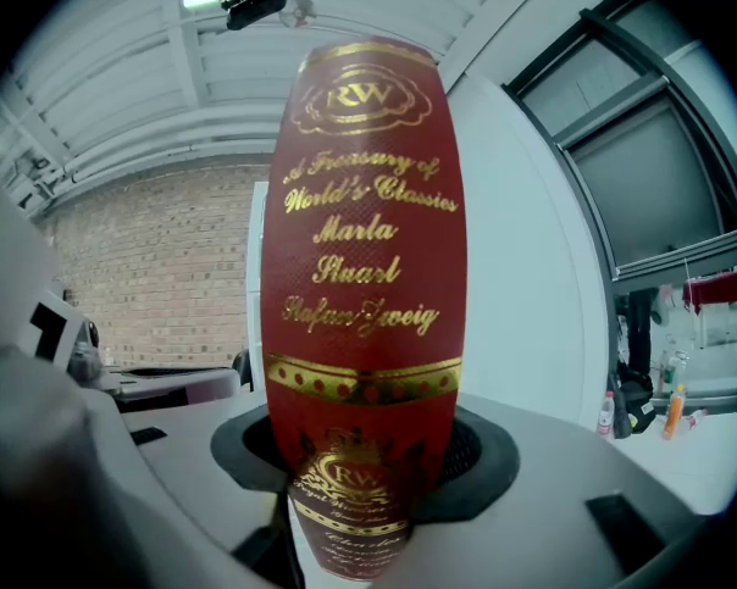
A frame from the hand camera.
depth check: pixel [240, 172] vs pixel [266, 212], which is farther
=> pixel [240, 172]
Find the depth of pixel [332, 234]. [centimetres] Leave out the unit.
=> 5.1
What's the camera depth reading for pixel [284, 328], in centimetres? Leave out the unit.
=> 5.6
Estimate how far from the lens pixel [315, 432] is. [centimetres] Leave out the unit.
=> 5.4
